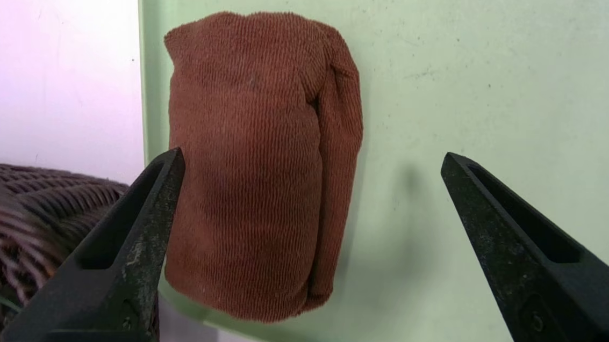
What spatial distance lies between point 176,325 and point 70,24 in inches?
8.34

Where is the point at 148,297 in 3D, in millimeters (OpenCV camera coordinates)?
(-39, 32, 84)

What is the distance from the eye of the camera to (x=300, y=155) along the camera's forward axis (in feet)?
0.444

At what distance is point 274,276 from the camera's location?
14.5cm

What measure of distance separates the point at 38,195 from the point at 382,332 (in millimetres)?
188

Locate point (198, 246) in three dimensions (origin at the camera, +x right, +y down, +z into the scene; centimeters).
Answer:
(-4.3, 3.0, 13.8)

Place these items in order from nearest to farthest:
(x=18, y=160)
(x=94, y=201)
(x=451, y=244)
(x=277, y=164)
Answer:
(x=277, y=164) → (x=451, y=244) → (x=94, y=201) → (x=18, y=160)

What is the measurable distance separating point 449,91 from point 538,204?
0.062 m

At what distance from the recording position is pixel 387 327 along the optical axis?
0.187m

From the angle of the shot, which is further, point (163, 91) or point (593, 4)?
point (163, 91)

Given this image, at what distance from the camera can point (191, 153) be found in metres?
0.129

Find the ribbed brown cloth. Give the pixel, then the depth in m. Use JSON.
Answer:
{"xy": [252, 166], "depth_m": 0.128}

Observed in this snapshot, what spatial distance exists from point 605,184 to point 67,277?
18.7cm

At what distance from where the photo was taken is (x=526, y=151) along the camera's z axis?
150 mm

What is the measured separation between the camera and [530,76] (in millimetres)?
143

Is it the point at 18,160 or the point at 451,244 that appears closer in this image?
the point at 451,244

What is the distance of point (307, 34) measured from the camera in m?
0.125

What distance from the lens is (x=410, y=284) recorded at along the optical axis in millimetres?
178
